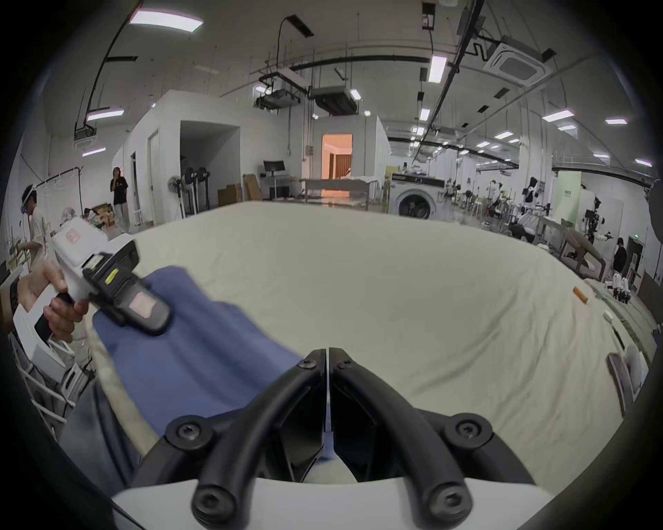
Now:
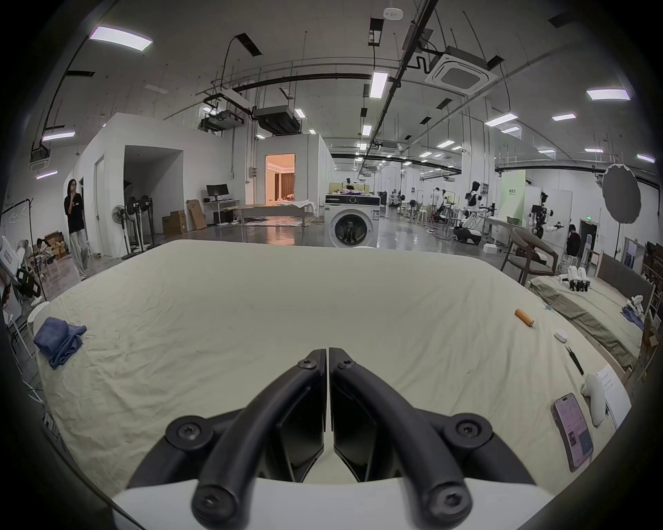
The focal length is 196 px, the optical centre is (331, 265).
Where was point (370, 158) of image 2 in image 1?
[426, 144]
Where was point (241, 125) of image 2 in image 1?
[297, 104]
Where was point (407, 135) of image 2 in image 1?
[464, 123]
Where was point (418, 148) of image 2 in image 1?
[476, 137]
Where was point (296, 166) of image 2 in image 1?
[353, 147]
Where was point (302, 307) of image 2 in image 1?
[406, 253]
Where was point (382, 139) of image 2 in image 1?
[440, 125]
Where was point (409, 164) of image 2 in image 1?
[466, 153]
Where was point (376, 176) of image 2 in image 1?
[432, 163]
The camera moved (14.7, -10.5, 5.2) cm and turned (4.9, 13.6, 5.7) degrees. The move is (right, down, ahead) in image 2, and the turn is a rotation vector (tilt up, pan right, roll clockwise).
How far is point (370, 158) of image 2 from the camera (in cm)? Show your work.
In image 1: (426, 144)
Lens distortion: too large to triangulate
Depth by eye ~ 697.8 cm
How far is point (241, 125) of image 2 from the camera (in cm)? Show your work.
In image 1: (297, 104)
Lens distortion: too large to triangulate
Depth by eye ~ 515.1 cm
